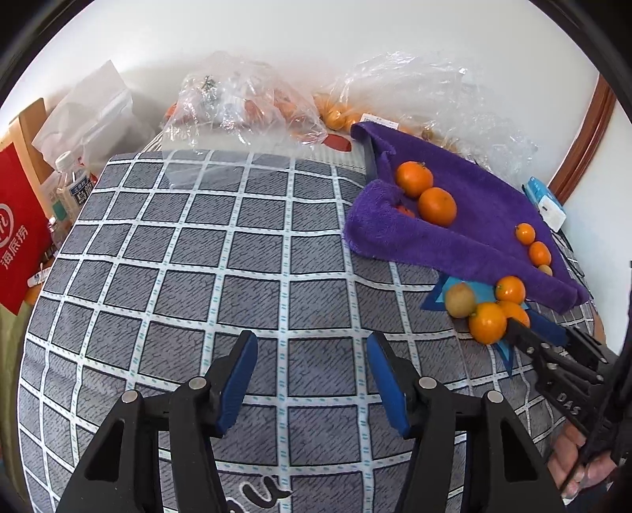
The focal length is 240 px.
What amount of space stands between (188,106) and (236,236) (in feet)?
0.592

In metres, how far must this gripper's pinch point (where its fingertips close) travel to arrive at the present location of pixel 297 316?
0.018

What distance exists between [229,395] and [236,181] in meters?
0.181

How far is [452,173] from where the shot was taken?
0.976ft

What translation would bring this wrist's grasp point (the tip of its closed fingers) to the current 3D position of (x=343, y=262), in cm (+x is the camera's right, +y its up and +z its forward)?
(2.1, 4.3, 3.4)

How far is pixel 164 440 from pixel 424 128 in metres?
0.501

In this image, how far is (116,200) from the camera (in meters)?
0.164

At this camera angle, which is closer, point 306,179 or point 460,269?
point 460,269

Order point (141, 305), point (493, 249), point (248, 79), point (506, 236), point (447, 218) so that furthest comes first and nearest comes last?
point (506, 236) > point (248, 79) > point (447, 218) > point (493, 249) > point (141, 305)

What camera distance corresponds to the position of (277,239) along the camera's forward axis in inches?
6.88

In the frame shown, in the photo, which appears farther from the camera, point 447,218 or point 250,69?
point 250,69

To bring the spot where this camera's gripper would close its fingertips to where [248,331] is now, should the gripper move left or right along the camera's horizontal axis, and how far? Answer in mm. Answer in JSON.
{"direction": "left", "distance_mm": 29}

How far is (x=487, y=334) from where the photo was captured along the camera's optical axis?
143mm

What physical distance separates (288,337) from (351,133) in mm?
284

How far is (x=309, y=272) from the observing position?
160mm

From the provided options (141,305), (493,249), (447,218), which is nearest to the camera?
(141,305)

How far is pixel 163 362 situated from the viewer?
10.9cm

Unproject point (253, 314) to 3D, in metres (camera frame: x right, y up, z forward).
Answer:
(-0.035, -0.024, 0.140)

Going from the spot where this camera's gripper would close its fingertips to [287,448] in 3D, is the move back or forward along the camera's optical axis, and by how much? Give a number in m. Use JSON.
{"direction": "back", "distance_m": 0.033}

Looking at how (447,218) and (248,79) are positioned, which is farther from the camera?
(248,79)

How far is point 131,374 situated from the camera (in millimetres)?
98

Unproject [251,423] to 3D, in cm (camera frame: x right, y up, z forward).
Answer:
(-3.1, -7.6, 10.4)

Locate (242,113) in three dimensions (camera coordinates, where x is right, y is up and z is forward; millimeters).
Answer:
(-79, 182, 222)

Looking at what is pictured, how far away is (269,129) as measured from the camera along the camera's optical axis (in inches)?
8.93

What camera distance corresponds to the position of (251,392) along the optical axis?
114mm

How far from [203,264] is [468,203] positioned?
31.8cm

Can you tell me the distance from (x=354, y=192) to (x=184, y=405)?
210 millimetres
